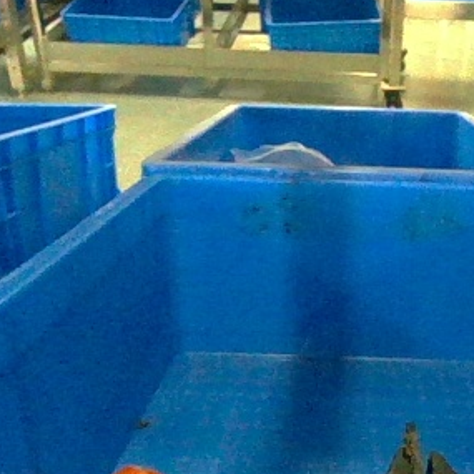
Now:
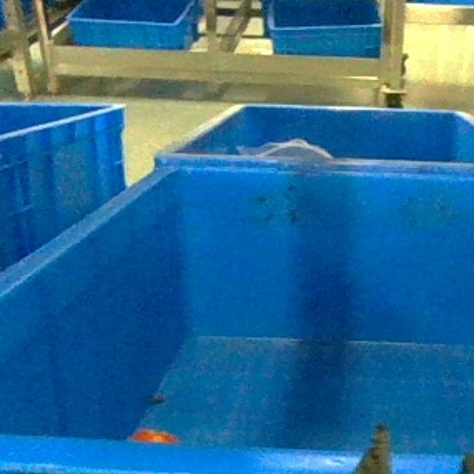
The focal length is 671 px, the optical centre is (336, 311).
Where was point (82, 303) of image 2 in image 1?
[57, 331]
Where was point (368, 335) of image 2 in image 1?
[367, 350]
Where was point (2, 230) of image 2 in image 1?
out of view
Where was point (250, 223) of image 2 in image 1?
[242, 235]
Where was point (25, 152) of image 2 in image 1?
[10, 157]
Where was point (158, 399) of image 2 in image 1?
[145, 423]
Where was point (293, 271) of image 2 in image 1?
[288, 285]
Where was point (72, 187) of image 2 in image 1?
[60, 191]
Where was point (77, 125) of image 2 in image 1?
[65, 127]
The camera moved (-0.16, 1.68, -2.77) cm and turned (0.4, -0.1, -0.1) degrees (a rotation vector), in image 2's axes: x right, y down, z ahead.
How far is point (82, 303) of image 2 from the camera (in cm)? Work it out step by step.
Same point in image 1: (57, 331)
Lens distortion: small
With the camera's turn undone = (57, 331) rotated by (-0.4, 0.1, 0.1) degrees = (58, 335)
Disparity in y = 335 - 303 = 32 px
Pixels from centre = 335 - 311 = 24 px
Depth = (focal length · move down - pixels from centre · move ahead) / disparity = (671 · 1.68 - 24 · (-2.77)) / 32 = (1127.28 - (-66.48)) / 32 = 1193.76 / 32 = 37.3 cm
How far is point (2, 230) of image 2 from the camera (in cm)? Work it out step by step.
Same point in image 1: out of view, so can't triangulate
Estimated depth ≈ 62.9 cm
